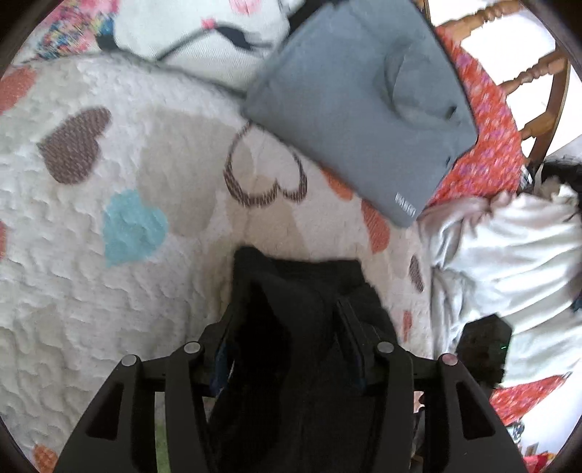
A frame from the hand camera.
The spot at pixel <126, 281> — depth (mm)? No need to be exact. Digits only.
118
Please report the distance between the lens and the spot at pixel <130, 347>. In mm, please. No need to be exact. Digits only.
105
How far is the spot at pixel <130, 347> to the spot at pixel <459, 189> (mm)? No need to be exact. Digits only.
689
